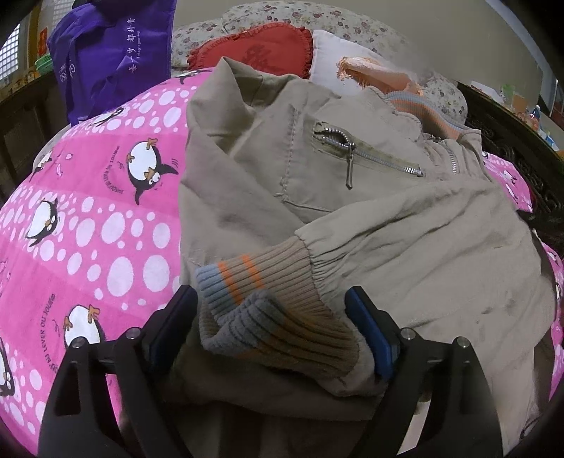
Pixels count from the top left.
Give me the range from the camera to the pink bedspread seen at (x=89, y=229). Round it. 11 cm.
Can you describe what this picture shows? A crumpled grey-brown garment with a zipper and striped ribbed cuff lies on a pink bedspread with white dots and penguins, with two dark gripper fingers in front and pillows behind.
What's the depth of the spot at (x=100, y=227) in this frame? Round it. 11 cm.
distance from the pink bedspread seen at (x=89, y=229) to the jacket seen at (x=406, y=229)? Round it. 20 cm.
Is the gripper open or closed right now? Open
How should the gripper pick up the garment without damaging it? Pinch a thick fold of the fabric gently and lift slowly, keeping clear of the metal zipper.
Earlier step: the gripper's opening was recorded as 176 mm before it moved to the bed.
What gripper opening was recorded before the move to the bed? The recorded gripper opening was 176 mm.
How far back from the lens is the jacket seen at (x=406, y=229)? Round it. 11 cm.
